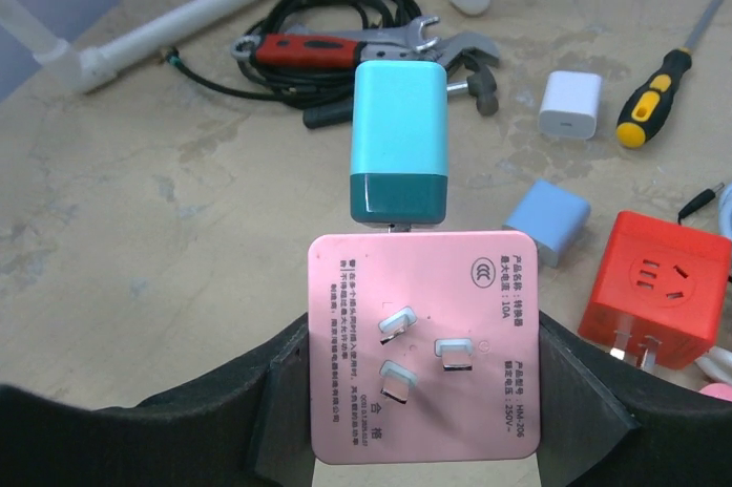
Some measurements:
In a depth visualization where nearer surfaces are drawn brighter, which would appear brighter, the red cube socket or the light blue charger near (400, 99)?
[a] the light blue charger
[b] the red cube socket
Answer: a
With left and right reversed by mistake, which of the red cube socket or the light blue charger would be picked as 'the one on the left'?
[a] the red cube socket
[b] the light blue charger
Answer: a
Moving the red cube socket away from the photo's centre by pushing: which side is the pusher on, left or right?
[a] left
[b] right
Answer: a
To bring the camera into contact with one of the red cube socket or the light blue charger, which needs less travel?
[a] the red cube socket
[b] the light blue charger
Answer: b
